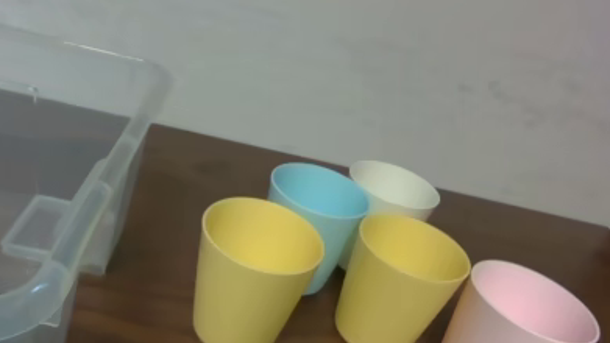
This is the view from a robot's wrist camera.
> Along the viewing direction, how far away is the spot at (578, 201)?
69.3 cm
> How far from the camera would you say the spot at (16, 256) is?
31.3 cm
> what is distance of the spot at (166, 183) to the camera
47.8 cm
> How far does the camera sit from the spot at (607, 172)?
67.7 cm
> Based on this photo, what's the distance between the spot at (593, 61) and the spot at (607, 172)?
14.9 cm
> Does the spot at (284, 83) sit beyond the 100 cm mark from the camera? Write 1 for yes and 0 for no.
0
